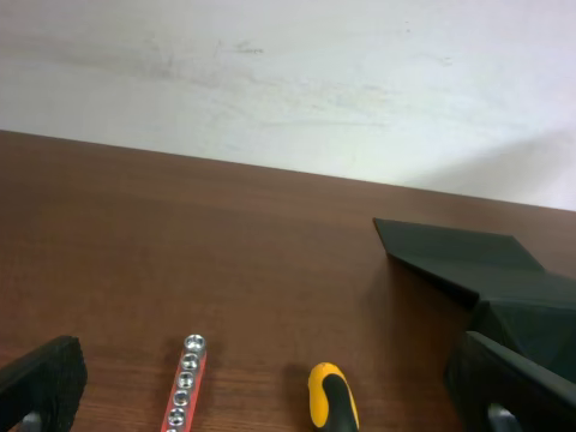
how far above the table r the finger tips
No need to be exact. 7in
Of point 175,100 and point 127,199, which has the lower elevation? point 127,199
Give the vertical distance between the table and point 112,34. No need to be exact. 6in
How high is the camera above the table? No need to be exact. 10in
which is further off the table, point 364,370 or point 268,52 point 268,52
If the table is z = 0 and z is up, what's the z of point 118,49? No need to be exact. 6in
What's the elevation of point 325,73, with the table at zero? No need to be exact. 6in
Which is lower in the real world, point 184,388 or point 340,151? point 184,388
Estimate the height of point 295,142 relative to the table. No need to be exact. 2in
